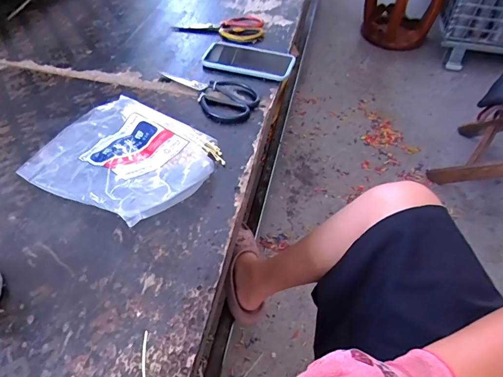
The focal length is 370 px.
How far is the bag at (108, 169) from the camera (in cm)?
51.8
